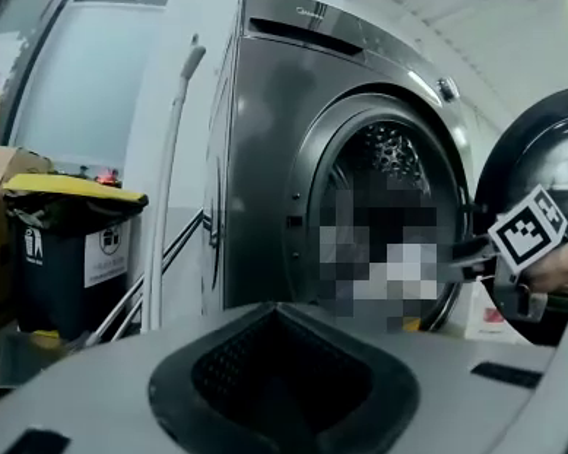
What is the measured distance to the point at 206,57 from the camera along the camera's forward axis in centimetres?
87.7

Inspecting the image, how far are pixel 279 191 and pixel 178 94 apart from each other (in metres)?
0.392

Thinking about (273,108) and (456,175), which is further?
(456,175)

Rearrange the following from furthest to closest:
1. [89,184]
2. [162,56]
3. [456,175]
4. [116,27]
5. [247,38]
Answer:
[116,27] → [162,56] → [89,184] → [456,175] → [247,38]

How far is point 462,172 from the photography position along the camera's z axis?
421 millimetres

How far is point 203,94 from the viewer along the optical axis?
891mm

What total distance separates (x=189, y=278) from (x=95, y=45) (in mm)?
1643

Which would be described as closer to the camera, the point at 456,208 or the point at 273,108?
the point at 273,108

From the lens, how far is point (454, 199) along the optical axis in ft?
1.417

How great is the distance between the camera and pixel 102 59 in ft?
2.960

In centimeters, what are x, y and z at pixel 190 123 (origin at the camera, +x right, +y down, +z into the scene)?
(-42.5, -46.5, 87.7)

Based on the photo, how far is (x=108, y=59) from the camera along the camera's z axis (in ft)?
3.015

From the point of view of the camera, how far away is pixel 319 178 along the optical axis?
0.273 metres

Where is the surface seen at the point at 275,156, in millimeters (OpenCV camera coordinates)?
(-10, -80, 243)

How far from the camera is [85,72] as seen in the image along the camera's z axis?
34.25 inches

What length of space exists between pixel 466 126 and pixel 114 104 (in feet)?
5.460

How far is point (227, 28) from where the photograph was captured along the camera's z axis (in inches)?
35.42

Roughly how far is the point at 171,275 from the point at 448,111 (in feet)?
3.116

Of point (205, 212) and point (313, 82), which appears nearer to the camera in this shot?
point (313, 82)

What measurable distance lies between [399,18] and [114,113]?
2.689m

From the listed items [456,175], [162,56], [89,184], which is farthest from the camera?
[162,56]

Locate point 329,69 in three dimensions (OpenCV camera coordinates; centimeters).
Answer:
(6.7, -21.8, 25.9)

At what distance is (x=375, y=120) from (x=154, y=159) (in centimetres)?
86.8
